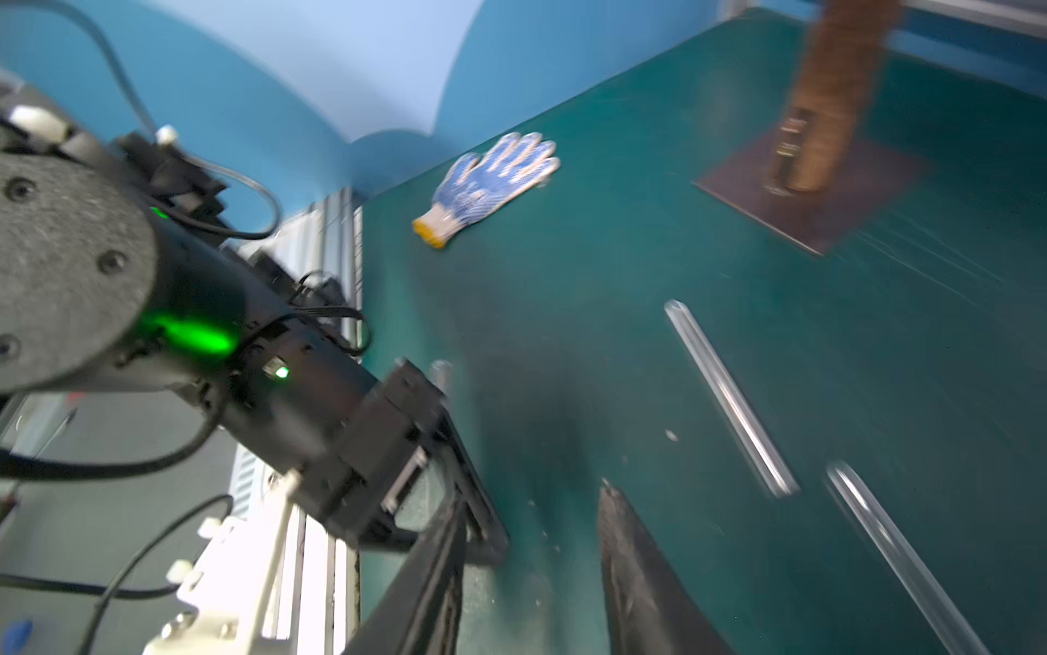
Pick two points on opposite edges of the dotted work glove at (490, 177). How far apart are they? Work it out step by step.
Real span ≈ 22.9 cm
Endpoints: (414, 227), (548, 140)
Span in the image = sqrt((548 - 414)^2 + (227 - 140)^2) = 160 px
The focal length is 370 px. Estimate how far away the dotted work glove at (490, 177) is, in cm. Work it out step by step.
Depth = focal length * real span / span in the image = 370 * 22.9 / 160 = 53.0 cm
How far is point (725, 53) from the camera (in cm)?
54.4
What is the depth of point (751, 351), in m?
0.295
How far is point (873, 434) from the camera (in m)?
0.242
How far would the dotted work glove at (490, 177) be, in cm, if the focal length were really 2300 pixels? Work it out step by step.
Depth = focal length * real span / span in the image = 2300 * 22.9 / 160 = 329.2 cm
